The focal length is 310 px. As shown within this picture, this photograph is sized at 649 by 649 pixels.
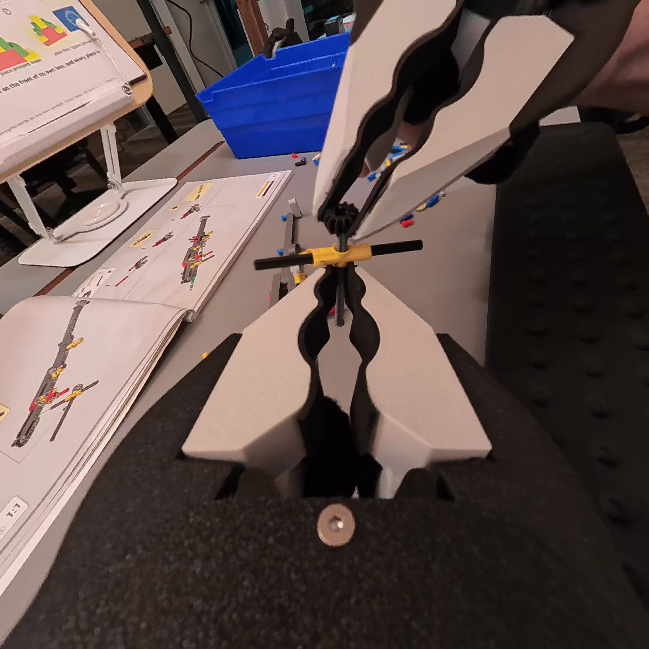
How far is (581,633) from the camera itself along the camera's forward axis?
4.0 cm

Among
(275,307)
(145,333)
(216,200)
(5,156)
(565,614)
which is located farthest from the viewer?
(216,200)

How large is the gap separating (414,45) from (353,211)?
63 millimetres

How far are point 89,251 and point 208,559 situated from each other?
520 mm

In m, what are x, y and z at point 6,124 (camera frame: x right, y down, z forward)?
(-0.340, -0.218, 0.345)

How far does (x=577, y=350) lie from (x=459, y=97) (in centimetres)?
14.2

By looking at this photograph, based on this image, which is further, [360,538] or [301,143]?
[301,143]

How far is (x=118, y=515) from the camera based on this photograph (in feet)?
0.19

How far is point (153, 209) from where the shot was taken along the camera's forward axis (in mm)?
492

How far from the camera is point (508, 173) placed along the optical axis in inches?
5.31

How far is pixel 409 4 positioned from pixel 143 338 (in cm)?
28.9

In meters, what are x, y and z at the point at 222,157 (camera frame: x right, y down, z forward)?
(-0.182, -0.305, 0.559)

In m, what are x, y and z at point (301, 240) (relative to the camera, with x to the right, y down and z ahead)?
(-0.023, -0.092, 0.331)

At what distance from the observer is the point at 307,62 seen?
0.54m

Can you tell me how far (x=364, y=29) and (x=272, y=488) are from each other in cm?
14.9

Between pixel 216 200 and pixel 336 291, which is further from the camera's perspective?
pixel 216 200

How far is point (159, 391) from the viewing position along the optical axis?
0.26m

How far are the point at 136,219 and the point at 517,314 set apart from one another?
1.697 feet

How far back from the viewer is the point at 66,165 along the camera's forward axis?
2.04 m

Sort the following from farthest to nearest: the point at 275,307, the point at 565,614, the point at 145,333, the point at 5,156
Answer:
the point at 5,156 → the point at 145,333 → the point at 275,307 → the point at 565,614

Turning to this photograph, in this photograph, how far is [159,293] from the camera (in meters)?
0.33

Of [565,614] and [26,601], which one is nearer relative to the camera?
[565,614]

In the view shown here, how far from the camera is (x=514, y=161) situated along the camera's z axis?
0.13m
